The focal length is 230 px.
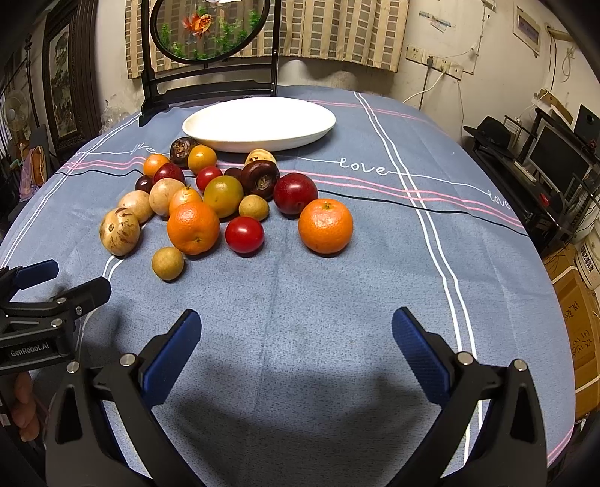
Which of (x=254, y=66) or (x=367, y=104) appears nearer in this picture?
(x=254, y=66)

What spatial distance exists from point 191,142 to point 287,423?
1.058 feet

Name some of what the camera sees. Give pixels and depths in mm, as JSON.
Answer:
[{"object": "white plate", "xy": [259, 122], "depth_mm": 376}, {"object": "blue-clothed table", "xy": [375, 269], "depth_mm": 182}]

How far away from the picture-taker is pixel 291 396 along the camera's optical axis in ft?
0.375

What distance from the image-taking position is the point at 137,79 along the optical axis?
85.6 cm

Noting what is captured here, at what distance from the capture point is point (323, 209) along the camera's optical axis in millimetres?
178

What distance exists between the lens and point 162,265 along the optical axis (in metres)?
0.153

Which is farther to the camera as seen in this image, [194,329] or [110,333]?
[110,333]

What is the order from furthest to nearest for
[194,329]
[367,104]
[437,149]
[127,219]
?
[367,104]
[437,149]
[127,219]
[194,329]

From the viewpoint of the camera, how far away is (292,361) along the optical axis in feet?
0.426

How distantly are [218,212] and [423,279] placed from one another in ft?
0.627

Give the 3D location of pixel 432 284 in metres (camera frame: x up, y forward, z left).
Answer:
(-0.034, 0.171, -0.116)

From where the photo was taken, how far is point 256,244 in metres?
0.178

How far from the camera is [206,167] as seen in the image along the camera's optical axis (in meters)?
0.252

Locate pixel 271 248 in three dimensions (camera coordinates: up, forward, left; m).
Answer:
(-0.003, 0.193, 0.021)

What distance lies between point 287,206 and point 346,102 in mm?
438

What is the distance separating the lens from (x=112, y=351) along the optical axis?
115 mm

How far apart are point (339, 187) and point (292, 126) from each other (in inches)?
7.43
